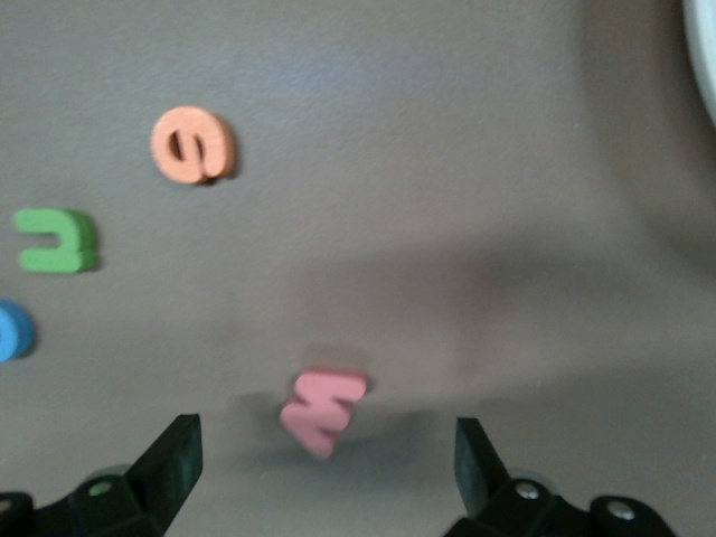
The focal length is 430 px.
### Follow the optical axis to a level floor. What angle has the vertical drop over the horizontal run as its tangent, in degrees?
Around 78°

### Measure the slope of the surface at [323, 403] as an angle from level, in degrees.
Around 3°

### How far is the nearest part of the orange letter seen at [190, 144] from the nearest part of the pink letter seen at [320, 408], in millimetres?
Around 76 millimetres

